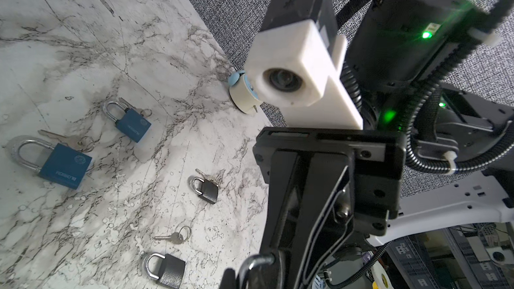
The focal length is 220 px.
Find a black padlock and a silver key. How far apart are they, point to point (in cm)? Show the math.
Black padlock: pixel (169, 277), depth ≈ 26.0 cm
Silver key: pixel (81, 144), depth ≈ 25.9 cm
Offset in the image plane ≈ 17.9 cm
Depth offset = 26.0 - 25.9 = 0.1 cm
Total distance = √(offset in the image plane² + depth offset²) = √(17.9² + 0.1²) = 17.9 cm
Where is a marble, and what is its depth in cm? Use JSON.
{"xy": [44, 34], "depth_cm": 28.0}
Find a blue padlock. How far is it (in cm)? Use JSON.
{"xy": [64, 168], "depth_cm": 22.5}
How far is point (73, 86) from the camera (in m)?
0.280
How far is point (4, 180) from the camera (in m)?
0.201
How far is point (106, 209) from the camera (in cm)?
25.1
